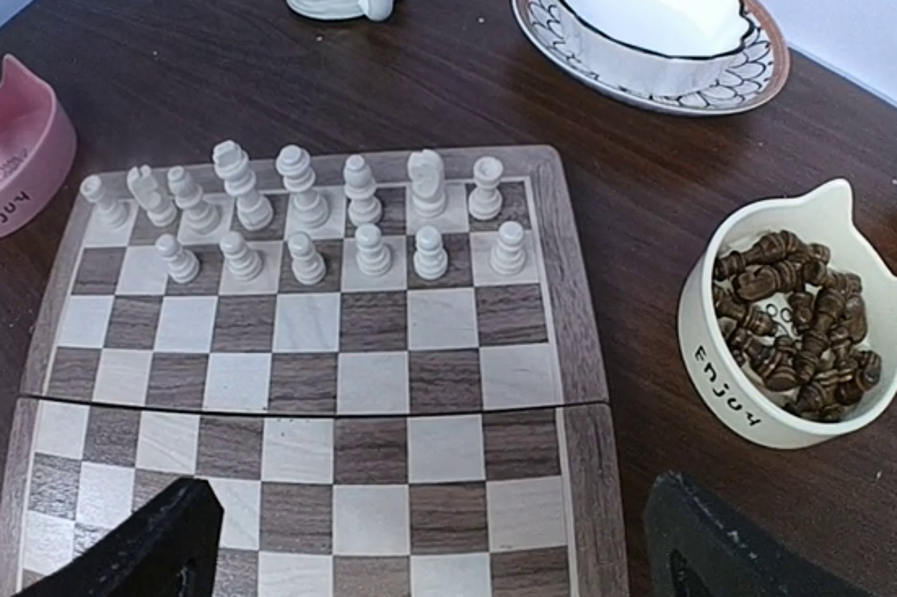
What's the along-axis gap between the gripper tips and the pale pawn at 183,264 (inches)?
Estimated 6.3 inches.
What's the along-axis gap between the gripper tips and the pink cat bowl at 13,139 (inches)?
Estimated 11.1 inches.
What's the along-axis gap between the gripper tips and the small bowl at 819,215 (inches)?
Estimated 6.5 inches.
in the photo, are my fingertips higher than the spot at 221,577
Yes.
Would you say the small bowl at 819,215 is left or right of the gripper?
Right, judging by the image.
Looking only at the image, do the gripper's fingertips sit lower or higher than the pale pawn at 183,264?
The gripper's fingertips are lower in the image.
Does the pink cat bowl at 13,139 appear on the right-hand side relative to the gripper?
No
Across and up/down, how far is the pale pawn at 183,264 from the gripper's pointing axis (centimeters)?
Move 12.1 centimeters left and 3.4 centimeters down.
